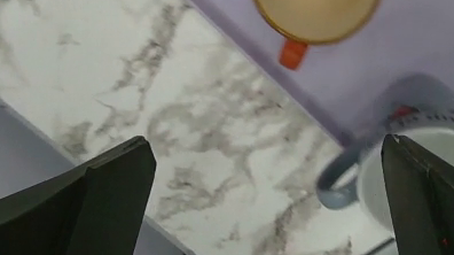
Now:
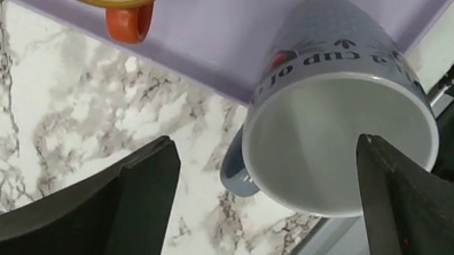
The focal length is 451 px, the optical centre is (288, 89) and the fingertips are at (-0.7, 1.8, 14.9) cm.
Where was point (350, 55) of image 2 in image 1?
out of view
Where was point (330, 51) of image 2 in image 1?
[446, 115]
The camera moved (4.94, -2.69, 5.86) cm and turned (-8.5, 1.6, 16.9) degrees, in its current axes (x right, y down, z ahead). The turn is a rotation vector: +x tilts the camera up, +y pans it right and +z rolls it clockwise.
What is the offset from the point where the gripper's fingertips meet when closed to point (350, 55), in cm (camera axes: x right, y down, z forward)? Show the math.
Match in image 1: out of view, so can't triangulate
Depth ≈ 14.8 cm
Right of the camera = (x - centre x) × depth / focal length = (350 - 288) × 14.8 / 451 = 2.0 cm
Down from the camera = (y - centre y) × depth / focal length = (55 - 89) × 14.8 / 451 = -1.1 cm
From the fingertips = (right, down, depth) - fingertips = (2.0, -1.1, 14.8) - (-0.7, 1.8, 14.9) = (2.7, -2.9, -0.1) cm
Between the fingers? no
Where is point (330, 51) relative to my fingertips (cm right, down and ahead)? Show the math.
Match in image 1: (446, 115)
Lens distortion: small
Without the rotation = (446, 115) rotated by (8.5, -1.6, -16.9) degrees = (425, 4)
Disparity in x = 425 - 330 = 95 px
Pixels from centre = 425 - 288 = 137 px
Depth = (focal length × move right - pixels from centre × move ahead) / disparity = (451 × 4.94 - 137 × 5.86) / 95 = (2227.94 - 802.82) / 95 = 1425.12 / 95 = 15.0 cm
Right of the camera = (x - centre x) × depth / focal length = (330 - 288) × 15.0 / 451 = 1.4 cm
Down from the camera = (y - centre y) × depth / focal length = (51 - 89) × 15.0 / 451 = -1.3 cm
From the fingertips = (right, down, depth) - fingertips = (1.4, -1.3, 15.0) - (-0.7, 1.8, 14.9) = (2.1, -3.1, 0.1) cm
Between the fingers? no
